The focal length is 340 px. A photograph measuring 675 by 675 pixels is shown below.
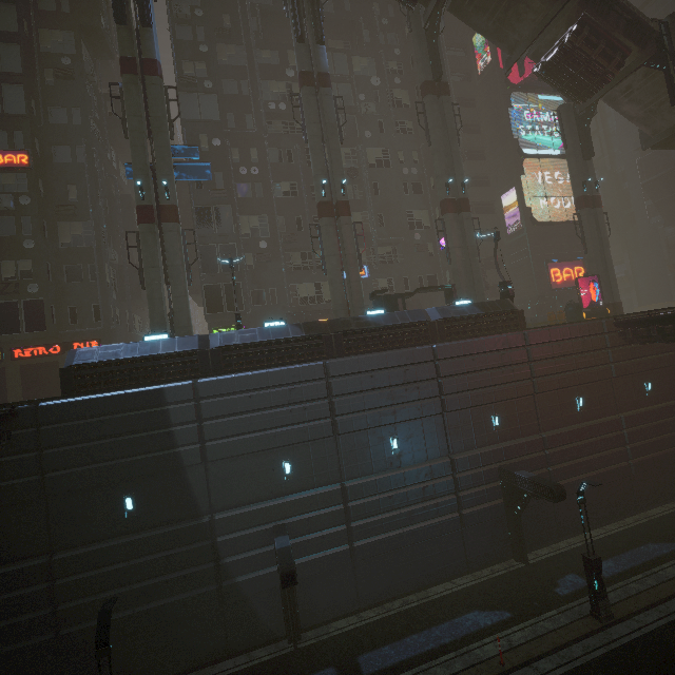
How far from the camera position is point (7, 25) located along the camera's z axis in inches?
926

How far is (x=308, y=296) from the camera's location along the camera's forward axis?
92.8 feet

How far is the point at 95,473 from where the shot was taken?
1377cm

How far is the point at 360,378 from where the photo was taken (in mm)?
16922

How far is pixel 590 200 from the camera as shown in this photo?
27688mm

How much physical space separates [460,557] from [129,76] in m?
32.6

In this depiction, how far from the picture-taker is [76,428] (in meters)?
13.8

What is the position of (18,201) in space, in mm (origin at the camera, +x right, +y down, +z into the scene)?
(-21299, -9048, 22531)

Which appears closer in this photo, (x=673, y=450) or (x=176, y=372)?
(x=176, y=372)

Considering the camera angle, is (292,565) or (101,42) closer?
(292,565)

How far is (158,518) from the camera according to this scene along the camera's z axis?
1436cm

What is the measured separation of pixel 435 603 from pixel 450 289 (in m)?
17.9

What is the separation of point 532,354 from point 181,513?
19841 mm

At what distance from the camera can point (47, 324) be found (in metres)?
22.2

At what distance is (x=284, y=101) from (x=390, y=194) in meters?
12.1

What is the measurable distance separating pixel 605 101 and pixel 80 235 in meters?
42.1

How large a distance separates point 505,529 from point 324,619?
34.3 feet

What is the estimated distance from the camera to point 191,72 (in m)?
26.1

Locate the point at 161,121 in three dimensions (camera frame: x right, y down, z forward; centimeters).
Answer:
(-1038, -1275, 1995)

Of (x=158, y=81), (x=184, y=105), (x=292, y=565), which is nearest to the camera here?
(x=292, y=565)

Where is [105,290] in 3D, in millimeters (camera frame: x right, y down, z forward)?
(-16913, -3429, 24656)

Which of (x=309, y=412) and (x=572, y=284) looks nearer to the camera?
(x=309, y=412)

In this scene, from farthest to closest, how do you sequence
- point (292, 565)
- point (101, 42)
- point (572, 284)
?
1. point (572, 284)
2. point (101, 42)
3. point (292, 565)
